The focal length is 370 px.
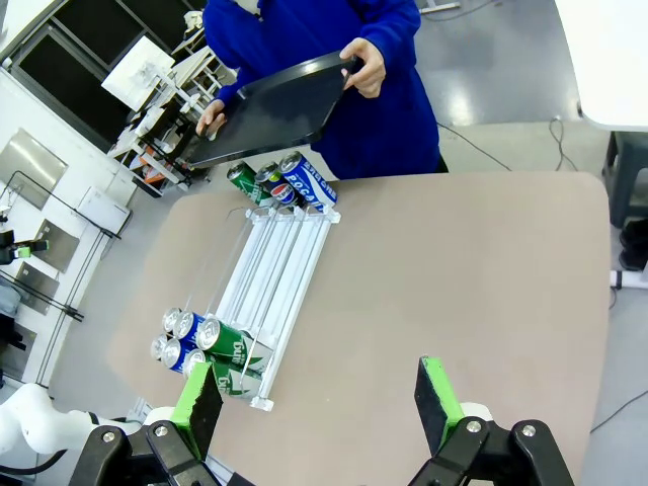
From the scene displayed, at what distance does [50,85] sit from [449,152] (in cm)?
427.3

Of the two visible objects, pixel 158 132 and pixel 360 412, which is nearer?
pixel 360 412

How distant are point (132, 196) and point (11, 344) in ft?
7.731

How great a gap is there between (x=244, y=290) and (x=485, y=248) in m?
0.473

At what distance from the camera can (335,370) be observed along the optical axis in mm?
548

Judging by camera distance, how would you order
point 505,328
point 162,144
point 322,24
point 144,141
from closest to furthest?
point 505,328 → point 322,24 → point 144,141 → point 162,144

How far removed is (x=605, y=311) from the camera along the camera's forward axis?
367 mm

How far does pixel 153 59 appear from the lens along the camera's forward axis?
2.570 metres

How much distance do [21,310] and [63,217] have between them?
3.892ft

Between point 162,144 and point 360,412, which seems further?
point 162,144

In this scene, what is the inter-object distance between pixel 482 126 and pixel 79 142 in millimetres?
4158

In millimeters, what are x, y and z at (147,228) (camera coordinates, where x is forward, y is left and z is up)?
(3365, 1760, 234)

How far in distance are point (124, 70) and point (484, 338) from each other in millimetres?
3116

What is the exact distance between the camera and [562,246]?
442mm

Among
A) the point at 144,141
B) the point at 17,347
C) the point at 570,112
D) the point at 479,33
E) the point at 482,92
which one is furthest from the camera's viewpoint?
the point at 17,347

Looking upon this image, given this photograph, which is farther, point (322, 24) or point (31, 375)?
point (31, 375)

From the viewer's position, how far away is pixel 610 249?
0.396 m

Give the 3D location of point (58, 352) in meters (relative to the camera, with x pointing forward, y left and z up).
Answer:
(3.431, 3.147, -1.191)

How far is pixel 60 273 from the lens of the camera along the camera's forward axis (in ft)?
11.410

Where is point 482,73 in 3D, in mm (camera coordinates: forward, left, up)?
(1996, -998, 1130)

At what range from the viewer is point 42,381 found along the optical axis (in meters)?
3.232

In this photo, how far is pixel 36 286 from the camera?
325.0 centimetres

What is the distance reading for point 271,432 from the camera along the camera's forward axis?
549mm
